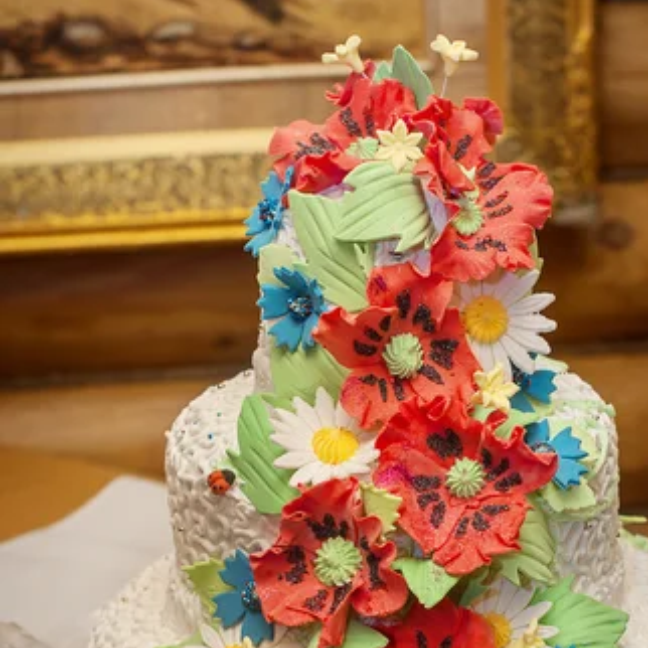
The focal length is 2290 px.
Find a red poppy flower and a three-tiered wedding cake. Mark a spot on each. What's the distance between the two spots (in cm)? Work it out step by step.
Red poppy flower: at (459, 481), depth ~ 112.5 cm
Three-tiered wedding cake: at (397, 562), depth ~ 112.9 cm
Gap in the image plane ~ 5.0 cm
Depth gap = 112.9 - 112.5 = 0.4 cm
Distance = sqrt(gap in the image plane**2 + depth gap**2) = sqrt(5.0**2 + 0.4**2) = 5.0 cm
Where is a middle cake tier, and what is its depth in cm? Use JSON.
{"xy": [258, 532], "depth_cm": 116.6}
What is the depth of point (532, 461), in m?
1.13
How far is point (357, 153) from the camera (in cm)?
116.1
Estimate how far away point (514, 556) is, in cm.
114.8
